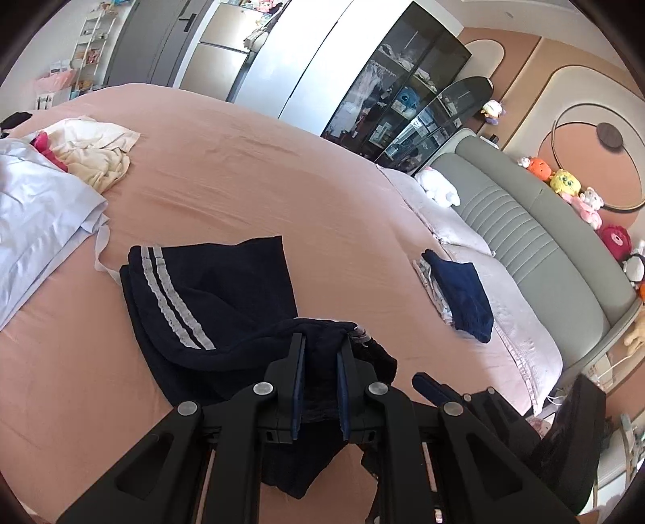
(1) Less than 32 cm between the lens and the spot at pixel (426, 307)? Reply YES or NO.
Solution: NO
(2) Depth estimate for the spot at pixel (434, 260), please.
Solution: 53.3 cm from the camera.
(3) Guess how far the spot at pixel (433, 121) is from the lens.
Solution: I'd estimate 172.5 cm.
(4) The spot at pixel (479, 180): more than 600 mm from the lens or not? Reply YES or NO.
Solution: YES
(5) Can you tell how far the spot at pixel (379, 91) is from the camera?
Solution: I'd estimate 161.1 cm.
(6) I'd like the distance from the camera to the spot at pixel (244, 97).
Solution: Depth: 142.5 cm.
